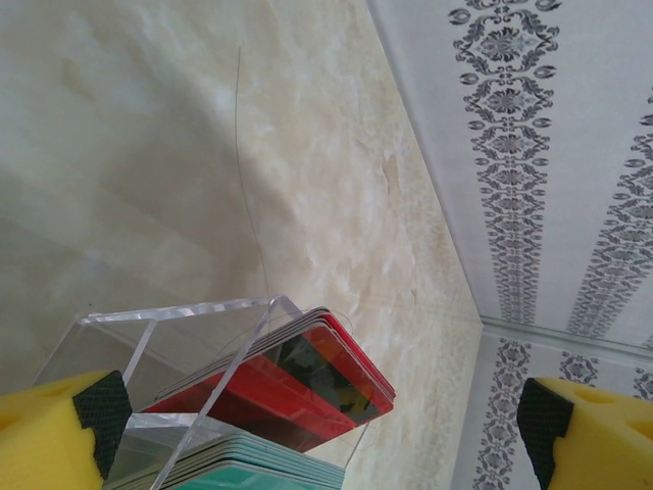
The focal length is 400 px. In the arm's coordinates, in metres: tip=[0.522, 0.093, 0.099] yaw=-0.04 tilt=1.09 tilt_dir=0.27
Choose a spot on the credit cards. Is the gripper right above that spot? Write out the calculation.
Credit cards: at (296, 384)
Spot straight below the gripper: (241, 369)
Error right in the image ≈ 0.015 m
Error up in the image ≈ -0.009 m
Image right, in the arm's axes = (cos(yaw), sin(yaw)) = (cos(-0.04), sin(-0.04)) = (0.999, -0.040)
Image up, in the arm's axes = (-sin(yaw), cos(yaw)) = (0.040, 0.999)
Move = error right × image right + error up × image up = 0.015 × (0.999, -0.040) + (-0.009) × (0.040, 0.999) = (0.015, -0.010) m
Target = tip + move = (0.522, 0.093) + (0.015, -0.010) = (0.537, 0.083) m
Length of the move = √(0.015² + (-0.010)²) = 0.018 m
Lined up (within 0.02 m)? 0.018 < 0.02, so yes
